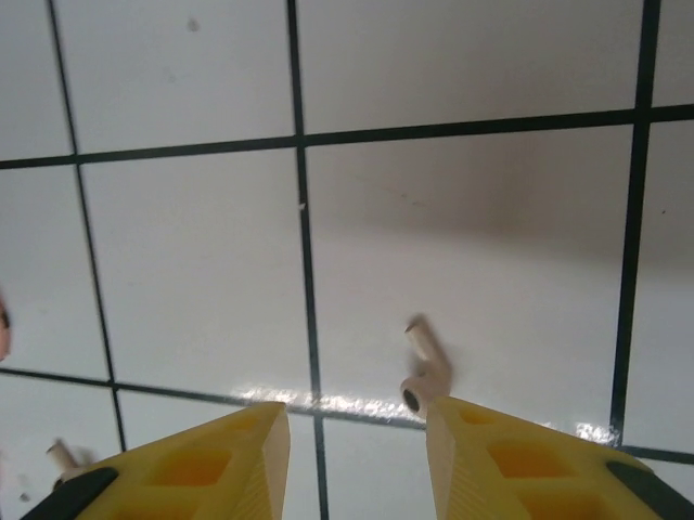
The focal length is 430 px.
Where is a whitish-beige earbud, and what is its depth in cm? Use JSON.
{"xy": [432, 379], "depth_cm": 14.2}
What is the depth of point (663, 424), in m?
0.13
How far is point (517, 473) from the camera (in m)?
0.07
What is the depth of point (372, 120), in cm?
13.5
